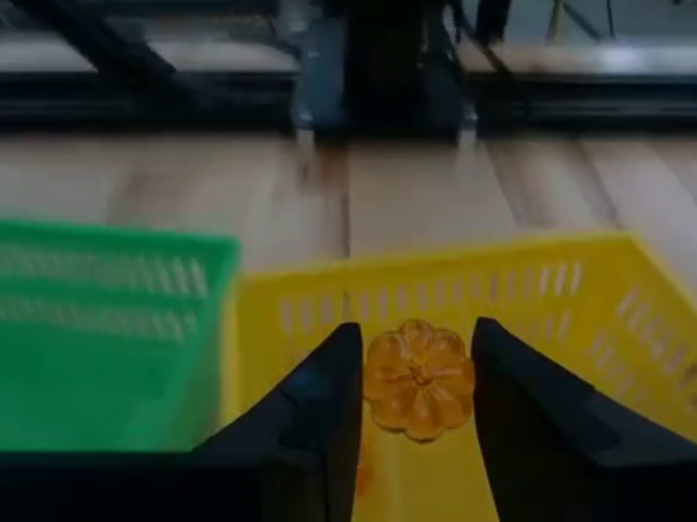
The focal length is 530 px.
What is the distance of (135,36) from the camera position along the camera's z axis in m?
0.333

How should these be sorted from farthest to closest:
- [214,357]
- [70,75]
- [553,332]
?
[70,75]
[553,332]
[214,357]

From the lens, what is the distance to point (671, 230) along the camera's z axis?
0.289 m

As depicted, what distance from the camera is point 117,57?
1.067 ft

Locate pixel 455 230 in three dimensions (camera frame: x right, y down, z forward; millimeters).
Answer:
(59, -17, 288)

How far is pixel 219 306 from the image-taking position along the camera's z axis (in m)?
0.168

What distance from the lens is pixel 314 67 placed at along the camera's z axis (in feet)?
1.258

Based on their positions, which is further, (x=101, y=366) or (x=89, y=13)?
(x=89, y=13)

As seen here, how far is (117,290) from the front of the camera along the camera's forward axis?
20.9 centimetres

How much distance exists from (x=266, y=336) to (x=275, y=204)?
13.4cm

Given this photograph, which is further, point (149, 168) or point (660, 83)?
point (660, 83)

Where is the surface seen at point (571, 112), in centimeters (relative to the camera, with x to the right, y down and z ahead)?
(15.5, -10.4, 36.0)

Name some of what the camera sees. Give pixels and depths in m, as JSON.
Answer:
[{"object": "yellow tray", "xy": [600, 309], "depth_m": 0.204}, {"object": "orange pumpkin trinket", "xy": [419, 377], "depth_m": 0.096}, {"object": "green tray", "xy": [18, 333], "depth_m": 0.227}]

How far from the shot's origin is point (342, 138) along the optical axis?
0.354 meters

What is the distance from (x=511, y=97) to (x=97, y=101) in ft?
0.951

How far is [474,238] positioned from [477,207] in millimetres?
29

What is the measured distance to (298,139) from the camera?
34.4 centimetres

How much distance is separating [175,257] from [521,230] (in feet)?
0.606
